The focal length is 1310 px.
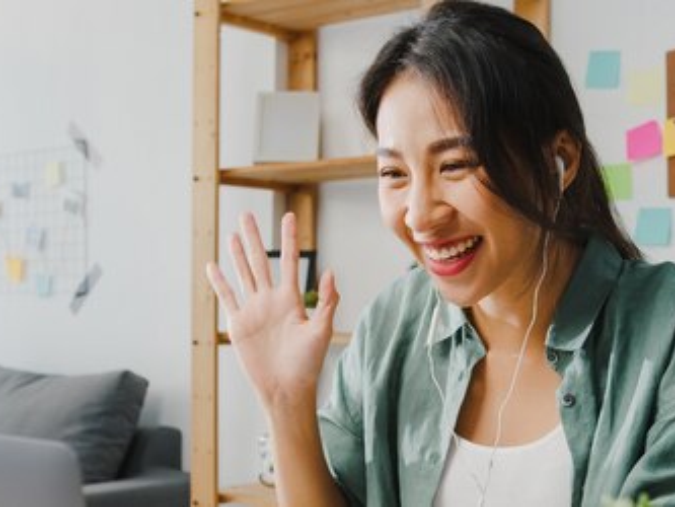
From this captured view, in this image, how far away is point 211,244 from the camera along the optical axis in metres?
3.26

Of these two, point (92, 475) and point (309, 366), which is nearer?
point (309, 366)

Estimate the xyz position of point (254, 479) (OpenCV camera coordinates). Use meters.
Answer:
(-0.23, 0.62, 3.62)

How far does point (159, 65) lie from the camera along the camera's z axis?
3.90m

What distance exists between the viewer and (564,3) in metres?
2.92

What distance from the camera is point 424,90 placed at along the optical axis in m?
1.36

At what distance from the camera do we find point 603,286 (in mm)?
1435

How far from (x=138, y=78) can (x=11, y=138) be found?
731 mm

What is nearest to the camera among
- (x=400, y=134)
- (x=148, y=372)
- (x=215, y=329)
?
(x=400, y=134)

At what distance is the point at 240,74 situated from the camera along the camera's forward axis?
11.9 ft

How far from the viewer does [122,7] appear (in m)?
4.05

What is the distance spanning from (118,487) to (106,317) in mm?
805

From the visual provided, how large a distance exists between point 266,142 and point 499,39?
2.12 m

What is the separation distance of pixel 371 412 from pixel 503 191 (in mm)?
362

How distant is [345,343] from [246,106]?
803 millimetres

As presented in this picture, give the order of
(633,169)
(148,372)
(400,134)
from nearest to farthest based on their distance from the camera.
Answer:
(400,134) < (633,169) < (148,372)

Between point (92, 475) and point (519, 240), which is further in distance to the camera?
point (92, 475)

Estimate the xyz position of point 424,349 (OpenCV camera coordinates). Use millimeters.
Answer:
(104, 115, 1561)

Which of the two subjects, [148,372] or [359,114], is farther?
[148,372]

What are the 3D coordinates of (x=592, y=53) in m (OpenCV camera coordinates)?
(0.56, -0.44, 2.86)

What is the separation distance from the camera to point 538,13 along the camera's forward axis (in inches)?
114

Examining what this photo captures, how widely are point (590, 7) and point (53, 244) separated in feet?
6.92

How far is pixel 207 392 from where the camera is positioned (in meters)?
3.31
